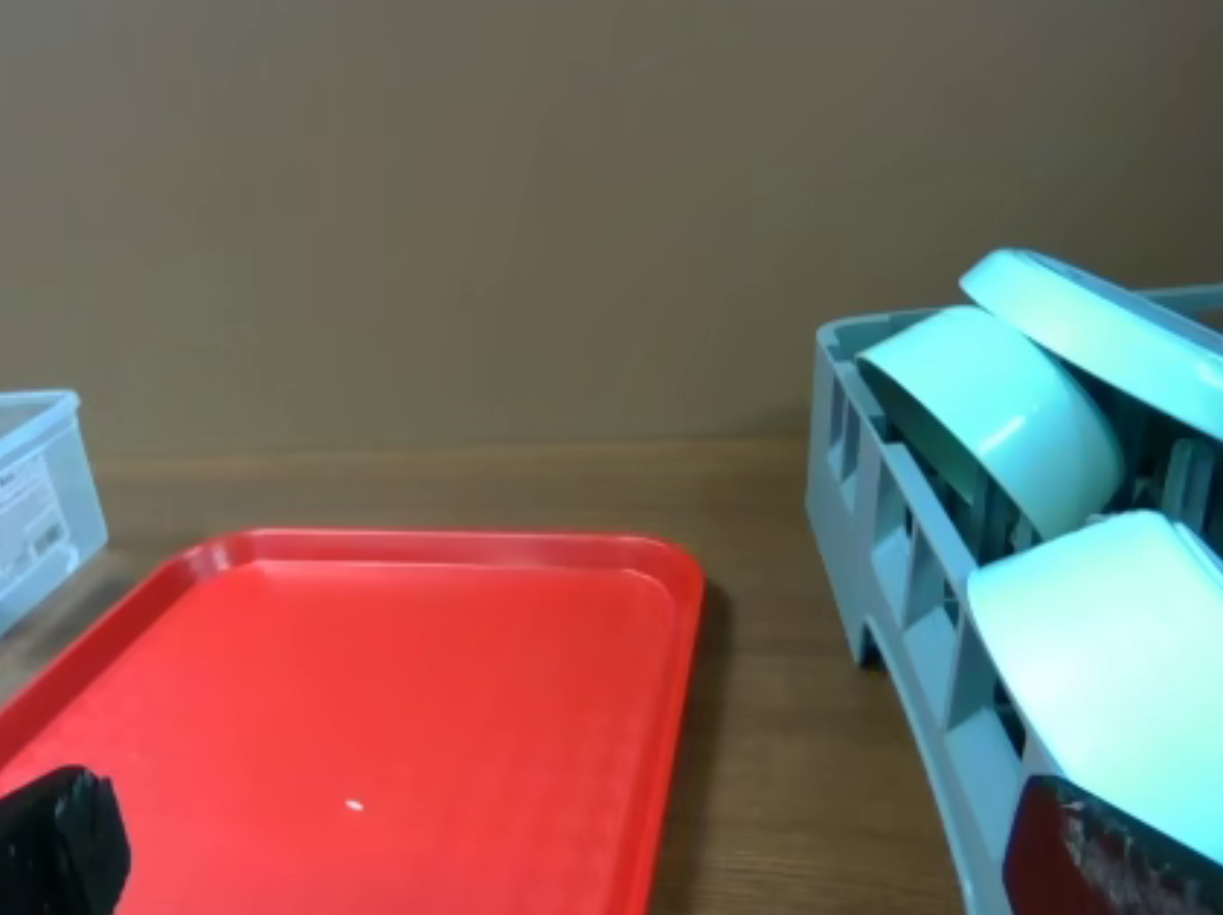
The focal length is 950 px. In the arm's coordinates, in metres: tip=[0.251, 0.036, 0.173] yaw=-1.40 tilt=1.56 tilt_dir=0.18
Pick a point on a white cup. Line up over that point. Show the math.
White cup: pixel (1183, 710)
Going straight down, the gripper lands: below the image
Offset right in the image ≈ 0.124 m
Offset up in the image ≈ 0.087 m
Image right, in the arm's axes = (cos(yaw), sin(yaw)) = (cos(-1.40), sin(-1.40)) = (0.170, -0.985)
Image up, in the arm's axes = (-sin(yaw), cos(yaw)) = (0.985, 0.170)
Move = offset right * image right + offset up * image up = 0.124 * (0.170, -0.985) + 0.087 * (0.985, 0.170) = (0.107, -0.107) m
Target = tip + move = (0.251, 0.036) + (0.107, -0.107) = (0.358, -0.071) m
Distance to move = sqrt(0.107^2 + (-0.107)^2) = 0.151 m
Lined up before moving (within 0.02 m)? 0.151 >= 0.02, so no
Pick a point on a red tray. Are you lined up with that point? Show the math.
Red tray: pixel (370, 707)
Going straight down, the gripper lands: below the image
Offset right in the image ≈ -0.106 m
Offset up in the image ≈ 0.253 m
Image right, in the arm's axes = (cos(yaw), sin(yaw)) = (cos(-1.40), sin(-1.40)) = (0.170, -0.985)
Image up, in the arm's axes = (-sin(yaw), cos(yaw)) = (0.985, 0.170)
Move = offset right * image right + offset up * image up = -0.106 * (0.170, -0.985) + 0.253 * (0.985, 0.170) = (0.231, 0.147) m
Target = tip + move = (0.251, 0.036) + (0.231, 0.147) = (0.482, 0.183) m
Distance to move = sqrt(0.231^2 + 0.147^2) = 0.274 m
Lined up (within 0.02 m)? 0.274 >= 0.02, so no
